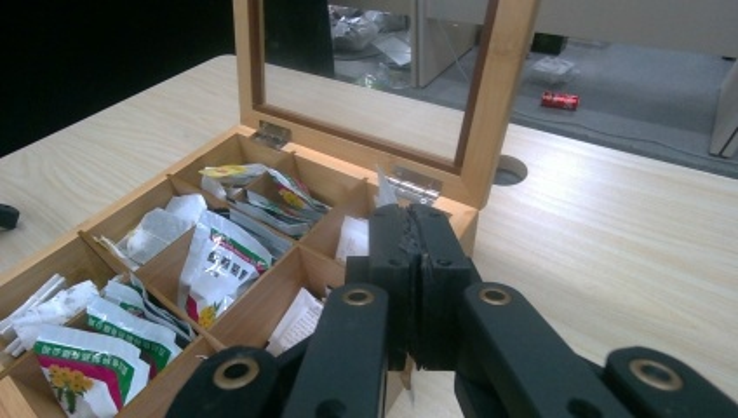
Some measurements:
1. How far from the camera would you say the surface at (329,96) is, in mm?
295
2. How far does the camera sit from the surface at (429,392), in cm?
23.0
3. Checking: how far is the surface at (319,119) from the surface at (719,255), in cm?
31.9
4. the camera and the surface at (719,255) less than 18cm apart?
no
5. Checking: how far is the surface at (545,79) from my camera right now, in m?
1.748
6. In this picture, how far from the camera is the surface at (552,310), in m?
0.261
